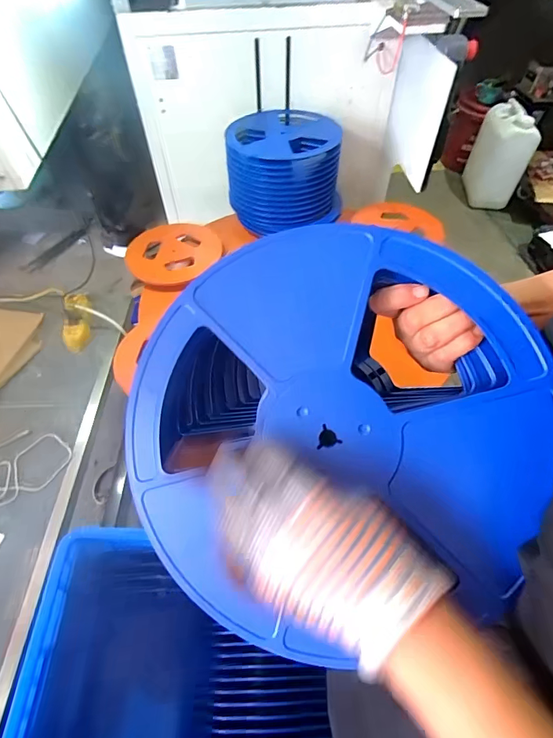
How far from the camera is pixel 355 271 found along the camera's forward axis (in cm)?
30.5

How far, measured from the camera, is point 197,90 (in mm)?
1170

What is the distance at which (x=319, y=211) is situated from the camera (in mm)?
1182

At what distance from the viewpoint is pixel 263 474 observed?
26.6 centimetres

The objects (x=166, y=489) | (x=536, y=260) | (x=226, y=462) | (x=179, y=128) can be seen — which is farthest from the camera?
(x=536, y=260)

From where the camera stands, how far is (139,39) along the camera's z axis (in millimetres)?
1049

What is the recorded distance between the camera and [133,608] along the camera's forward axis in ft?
2.96

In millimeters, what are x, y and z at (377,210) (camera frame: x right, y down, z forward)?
(316, -495, 1224)

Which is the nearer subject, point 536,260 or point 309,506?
point 309,506

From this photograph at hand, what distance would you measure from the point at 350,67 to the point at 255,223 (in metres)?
0.53

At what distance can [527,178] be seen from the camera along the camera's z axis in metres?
2.04

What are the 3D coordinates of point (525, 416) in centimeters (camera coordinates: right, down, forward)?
(17.6, 3.3, 27.6)

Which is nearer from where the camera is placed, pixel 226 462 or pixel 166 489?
pixel 226 462

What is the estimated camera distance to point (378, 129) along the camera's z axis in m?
1.32

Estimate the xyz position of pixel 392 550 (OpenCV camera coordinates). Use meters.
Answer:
(0.069, 0.108, 0.233)

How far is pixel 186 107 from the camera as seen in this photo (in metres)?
1.20

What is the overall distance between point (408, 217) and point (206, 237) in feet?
2.10

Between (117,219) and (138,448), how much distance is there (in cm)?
193.5

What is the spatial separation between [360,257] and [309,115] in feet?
3.58

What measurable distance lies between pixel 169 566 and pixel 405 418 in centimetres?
21.7

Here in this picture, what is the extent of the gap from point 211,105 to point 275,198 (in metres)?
0.40

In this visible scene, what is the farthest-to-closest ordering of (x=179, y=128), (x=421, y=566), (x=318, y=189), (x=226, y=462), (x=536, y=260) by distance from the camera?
(x=536, y=260) > (x=179, y=128) > (x=318, y=189) > (x=226, y=462) > (x=421, y=566)

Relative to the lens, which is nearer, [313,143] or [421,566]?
[421,566]
